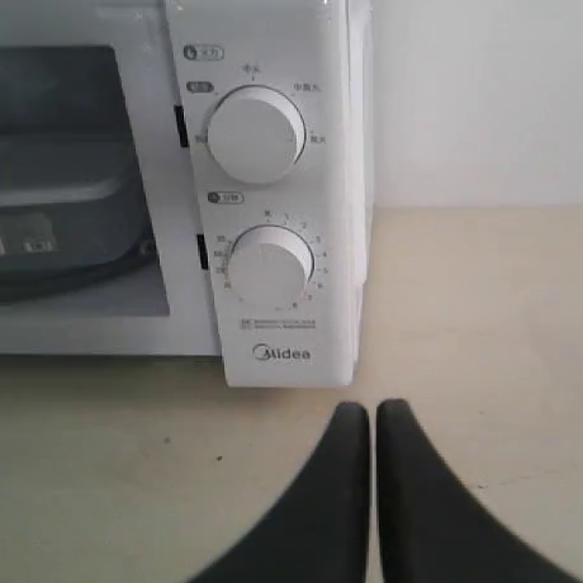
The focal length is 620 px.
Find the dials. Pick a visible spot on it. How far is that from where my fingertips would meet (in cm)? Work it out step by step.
Where the fingertips would meet: at (382, 453), depth ~ 12.0 cm
Dials: at (256, 133), depth ~ 30.2 cm
Ahead = object depth - fingertip depth = 30.2 - 12.0 = 18.2 cm
Right of the fingertips ~ -5.8 cm
Down from the fingertips ~ -10.4 cm
Distance = sqrt(ahead**2 + right**2 + down**2) = sqrt(18.2**2 + (-5.8)**2 + (-10.4)**2) = 21.7 cm
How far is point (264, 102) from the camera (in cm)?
29.4
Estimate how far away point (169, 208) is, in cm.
34.6
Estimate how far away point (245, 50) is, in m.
0.297
